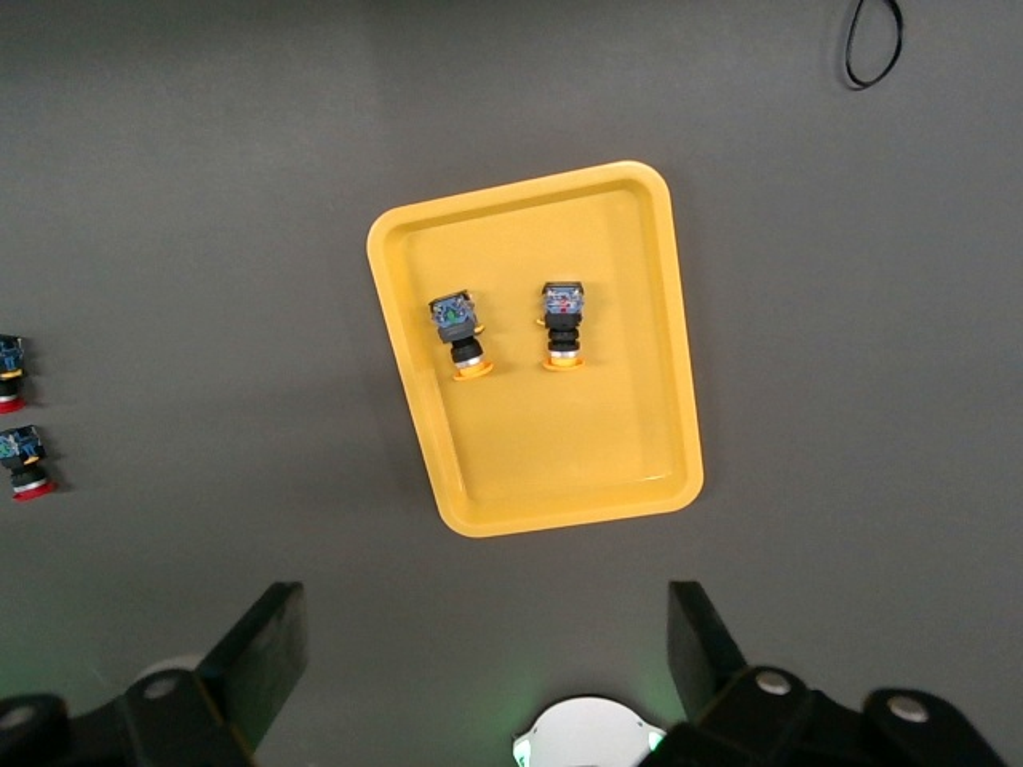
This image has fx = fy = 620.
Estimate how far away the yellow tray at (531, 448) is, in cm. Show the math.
Actual size ≈ 33.1 cm
Opposite edges: (512, 185), (569, 525)
Apparent size = √((569 - 512)² + (525 - 185)²) = 345 px
Depth = focal length × actual size / apparent size = 620 × 33.1 / 345 = 59.5 cm
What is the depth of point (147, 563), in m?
0.719
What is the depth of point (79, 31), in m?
0.534
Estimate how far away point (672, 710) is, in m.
0.727
